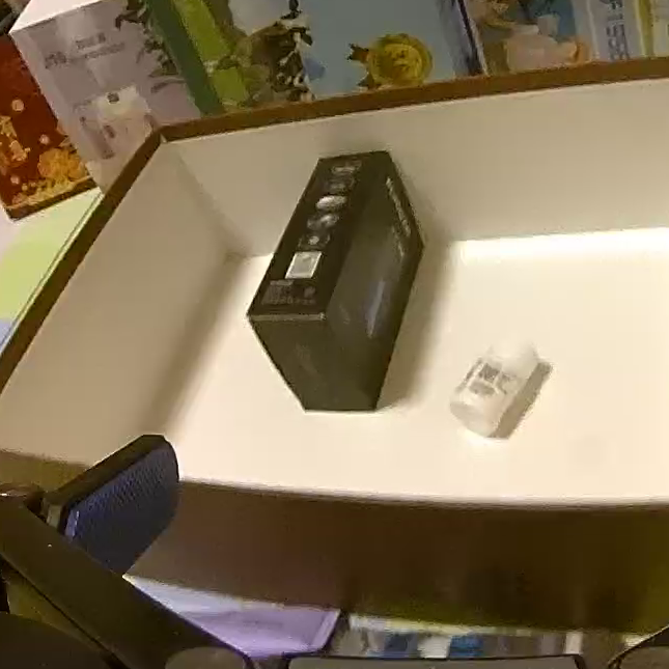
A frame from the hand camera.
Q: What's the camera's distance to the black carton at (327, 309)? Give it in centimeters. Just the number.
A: 36.5
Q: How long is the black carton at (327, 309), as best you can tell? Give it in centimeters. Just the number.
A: 14.6
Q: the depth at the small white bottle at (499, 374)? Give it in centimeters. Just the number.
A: 37.8
